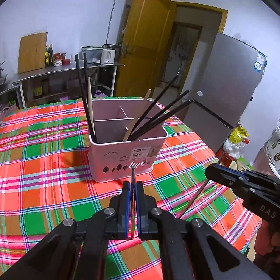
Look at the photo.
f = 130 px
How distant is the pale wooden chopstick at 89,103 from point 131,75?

166.5cm.

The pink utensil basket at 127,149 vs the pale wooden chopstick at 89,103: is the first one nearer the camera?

No.

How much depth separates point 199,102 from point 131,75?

49.3cm.

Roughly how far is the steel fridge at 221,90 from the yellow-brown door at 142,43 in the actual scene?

115.8cm.

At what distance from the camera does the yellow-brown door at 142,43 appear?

139.7cm.

